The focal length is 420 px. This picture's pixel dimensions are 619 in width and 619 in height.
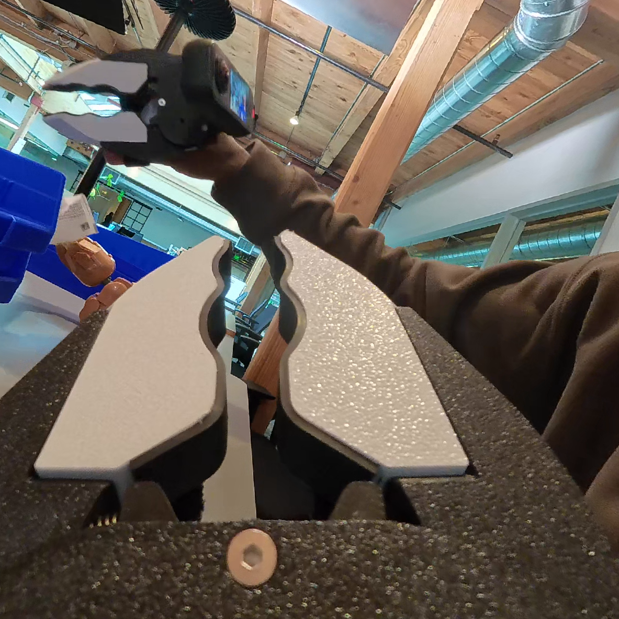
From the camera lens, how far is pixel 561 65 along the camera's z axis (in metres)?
3.105

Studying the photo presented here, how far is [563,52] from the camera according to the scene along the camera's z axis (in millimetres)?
2984

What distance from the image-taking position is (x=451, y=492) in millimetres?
66

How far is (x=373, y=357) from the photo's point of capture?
8.6 centimetres

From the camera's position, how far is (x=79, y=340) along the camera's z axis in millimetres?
82

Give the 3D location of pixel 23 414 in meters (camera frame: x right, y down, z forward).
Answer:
(-0.049, 0.017, 0.067)

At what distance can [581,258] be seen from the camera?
41.6cm

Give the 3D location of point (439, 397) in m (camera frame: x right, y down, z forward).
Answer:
(0.022, 0.014, 0.080)

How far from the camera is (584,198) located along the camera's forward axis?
8.701 ft

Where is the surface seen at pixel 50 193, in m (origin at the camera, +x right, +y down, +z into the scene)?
(-0.245, -0.111, 0.354)

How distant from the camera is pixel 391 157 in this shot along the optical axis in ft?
6.209

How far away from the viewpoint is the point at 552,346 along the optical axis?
15.09 inches
